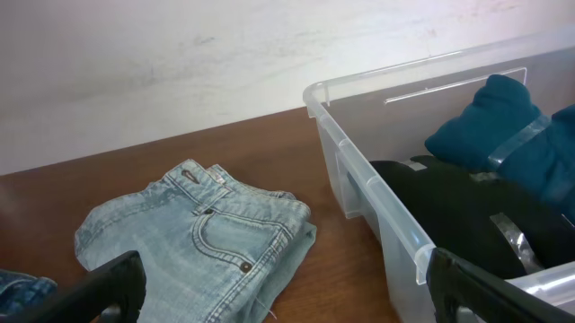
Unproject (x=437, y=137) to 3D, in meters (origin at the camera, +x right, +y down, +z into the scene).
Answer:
(0.181, -0.030, 0.353)

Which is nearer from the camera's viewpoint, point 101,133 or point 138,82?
point 138,82

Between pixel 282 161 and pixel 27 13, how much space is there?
491 mm

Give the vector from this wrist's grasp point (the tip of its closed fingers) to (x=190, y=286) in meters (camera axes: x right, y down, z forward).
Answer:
(-0.080, 0.068, 0.141)

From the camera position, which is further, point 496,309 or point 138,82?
point 138,82

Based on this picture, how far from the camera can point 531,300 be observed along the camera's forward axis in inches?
2.44

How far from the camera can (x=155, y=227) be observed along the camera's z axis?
31.2 centimetres

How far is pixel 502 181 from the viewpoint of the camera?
0.842 feet

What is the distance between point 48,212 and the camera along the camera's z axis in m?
0.46

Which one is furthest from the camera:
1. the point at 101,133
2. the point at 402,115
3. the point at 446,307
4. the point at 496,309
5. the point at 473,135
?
the point at 101,133

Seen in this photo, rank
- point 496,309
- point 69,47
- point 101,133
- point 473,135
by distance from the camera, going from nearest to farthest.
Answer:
point 496,309 < point 473,135 < point 69,47 < point 101,133

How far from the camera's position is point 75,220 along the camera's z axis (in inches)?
16.95

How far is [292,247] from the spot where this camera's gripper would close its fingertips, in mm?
201

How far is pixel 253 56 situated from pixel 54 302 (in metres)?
0.56

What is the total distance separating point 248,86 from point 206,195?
1.031 feet

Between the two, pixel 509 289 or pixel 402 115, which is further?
pixel 402 115

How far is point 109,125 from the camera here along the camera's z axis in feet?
1.95

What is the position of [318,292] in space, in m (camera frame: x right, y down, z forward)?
(0.027, 0.121, 0.269)

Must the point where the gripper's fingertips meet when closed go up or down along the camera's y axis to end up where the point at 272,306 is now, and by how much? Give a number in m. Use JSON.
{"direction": "down", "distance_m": 0.098}

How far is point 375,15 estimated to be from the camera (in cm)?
56.6

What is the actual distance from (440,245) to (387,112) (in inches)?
7.46

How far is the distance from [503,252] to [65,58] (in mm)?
689

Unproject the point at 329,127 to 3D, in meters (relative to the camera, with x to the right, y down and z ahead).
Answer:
(0.036, -0.031, 0.263)

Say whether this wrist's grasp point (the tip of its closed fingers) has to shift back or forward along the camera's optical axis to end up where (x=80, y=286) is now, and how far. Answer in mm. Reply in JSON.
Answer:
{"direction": "back", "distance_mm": 26}

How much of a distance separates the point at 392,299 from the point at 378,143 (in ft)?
0.65

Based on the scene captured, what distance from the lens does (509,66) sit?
36.3 centimetres

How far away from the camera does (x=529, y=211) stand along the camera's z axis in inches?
8.71
